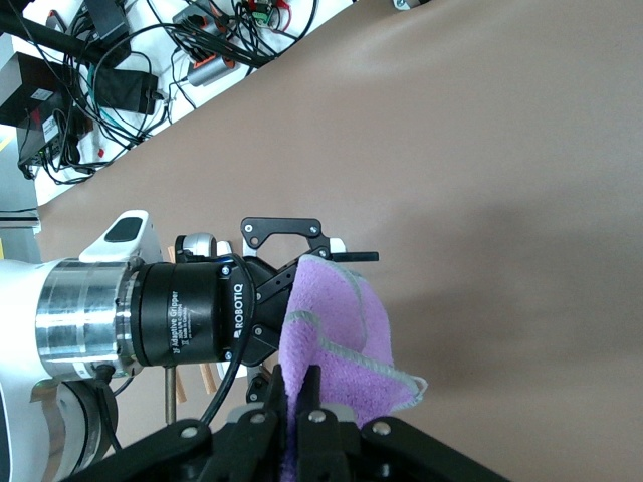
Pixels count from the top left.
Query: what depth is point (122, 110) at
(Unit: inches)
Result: Somewhere near 32.3 inches.
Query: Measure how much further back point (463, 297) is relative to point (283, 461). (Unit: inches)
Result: Point (463, 297) is farther by 14.2 inches.
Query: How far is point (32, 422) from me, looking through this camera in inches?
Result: 9.1 inches, roughly.
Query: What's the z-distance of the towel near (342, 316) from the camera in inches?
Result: It's roughly 7.3 inches from the lens.
